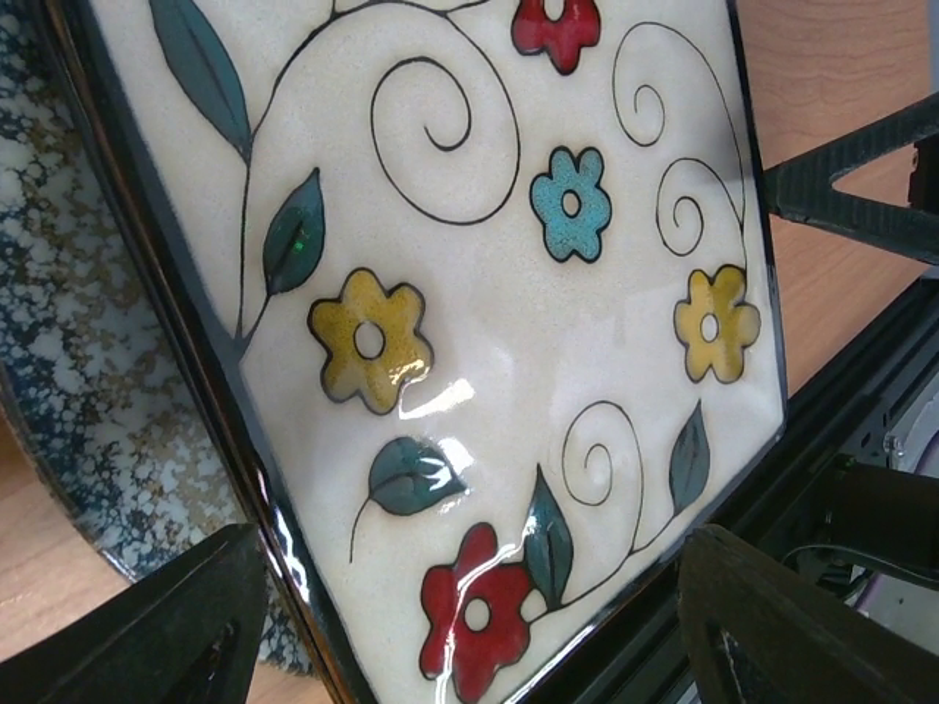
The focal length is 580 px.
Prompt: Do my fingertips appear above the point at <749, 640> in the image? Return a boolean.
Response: true

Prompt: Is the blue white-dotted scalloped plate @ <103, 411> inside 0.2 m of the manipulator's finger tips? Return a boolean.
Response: true

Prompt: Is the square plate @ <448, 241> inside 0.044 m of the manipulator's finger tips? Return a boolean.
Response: false

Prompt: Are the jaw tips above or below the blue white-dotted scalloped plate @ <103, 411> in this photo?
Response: below

